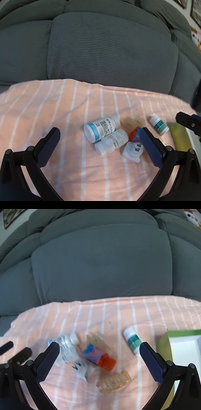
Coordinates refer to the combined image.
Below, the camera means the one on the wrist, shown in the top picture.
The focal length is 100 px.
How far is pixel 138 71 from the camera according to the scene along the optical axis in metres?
0.361

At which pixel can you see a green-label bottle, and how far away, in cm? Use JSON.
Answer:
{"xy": [159, 124], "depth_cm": 27.6}

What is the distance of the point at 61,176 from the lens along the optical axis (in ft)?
0.481

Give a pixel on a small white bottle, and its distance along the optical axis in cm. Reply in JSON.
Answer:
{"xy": [111, 141], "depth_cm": 20.6}

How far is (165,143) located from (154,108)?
0.166 meters

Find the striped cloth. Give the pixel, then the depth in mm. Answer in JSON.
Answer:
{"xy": [38, 111], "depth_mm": 246}

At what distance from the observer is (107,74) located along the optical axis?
365 mm

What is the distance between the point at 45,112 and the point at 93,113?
15.6 cm

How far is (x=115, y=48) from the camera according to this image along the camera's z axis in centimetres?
31.7

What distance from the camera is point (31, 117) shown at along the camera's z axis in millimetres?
223

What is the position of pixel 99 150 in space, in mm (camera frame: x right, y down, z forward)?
(-3, 115, 197)

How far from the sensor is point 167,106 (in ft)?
1.296

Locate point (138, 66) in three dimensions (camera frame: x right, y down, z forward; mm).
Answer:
(154, -140, 351)

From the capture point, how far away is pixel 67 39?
0.976 feet

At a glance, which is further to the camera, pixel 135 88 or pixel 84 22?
pixel 135 88

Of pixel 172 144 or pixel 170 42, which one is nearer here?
pixel 172 144

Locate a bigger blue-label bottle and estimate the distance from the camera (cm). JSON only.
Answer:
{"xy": [101, 129], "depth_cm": 22.1}

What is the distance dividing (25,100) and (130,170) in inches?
15.37

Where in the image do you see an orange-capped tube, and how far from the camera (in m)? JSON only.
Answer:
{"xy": [134, 133], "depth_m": 0.225}

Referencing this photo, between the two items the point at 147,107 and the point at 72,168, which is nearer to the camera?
the point at 72,168

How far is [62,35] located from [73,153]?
41.0 centimetres

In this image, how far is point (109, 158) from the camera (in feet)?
0.682
